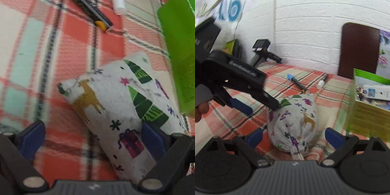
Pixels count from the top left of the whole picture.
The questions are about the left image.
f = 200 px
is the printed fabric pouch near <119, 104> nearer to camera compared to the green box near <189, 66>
yes
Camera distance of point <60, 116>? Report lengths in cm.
16.6
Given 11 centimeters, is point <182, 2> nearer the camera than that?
no
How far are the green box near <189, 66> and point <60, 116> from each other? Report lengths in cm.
18.6
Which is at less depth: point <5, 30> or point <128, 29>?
point <5, 30>
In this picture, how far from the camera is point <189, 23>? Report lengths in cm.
25.8
